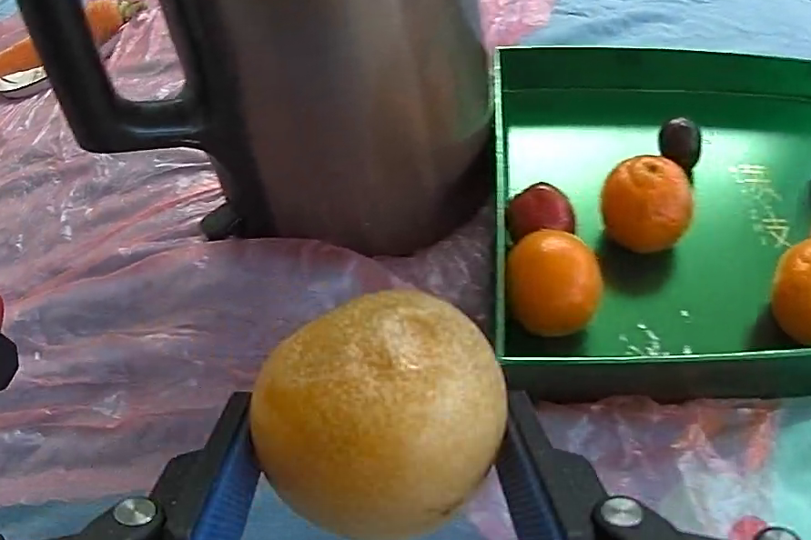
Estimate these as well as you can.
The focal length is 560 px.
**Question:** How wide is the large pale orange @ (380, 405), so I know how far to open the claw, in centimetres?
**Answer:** 4.6

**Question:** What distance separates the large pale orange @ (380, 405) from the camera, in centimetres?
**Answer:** 8.7

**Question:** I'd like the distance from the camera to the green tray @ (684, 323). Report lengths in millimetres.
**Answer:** 209

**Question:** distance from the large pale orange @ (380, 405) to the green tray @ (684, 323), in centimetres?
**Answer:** 17.8

